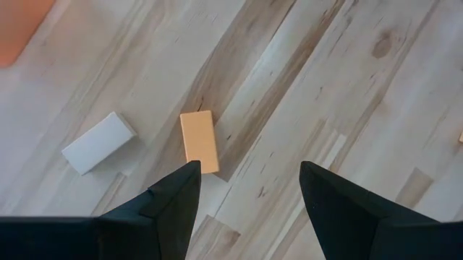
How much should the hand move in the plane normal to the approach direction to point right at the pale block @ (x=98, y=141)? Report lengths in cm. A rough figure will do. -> 14 cm left / 3 cm down
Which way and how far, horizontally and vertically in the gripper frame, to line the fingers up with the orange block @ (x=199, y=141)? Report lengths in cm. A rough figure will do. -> 4 cm left / 3 cm down
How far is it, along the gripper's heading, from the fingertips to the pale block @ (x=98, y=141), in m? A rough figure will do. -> 0.10 m
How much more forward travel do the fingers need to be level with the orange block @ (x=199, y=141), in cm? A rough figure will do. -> 11 cm
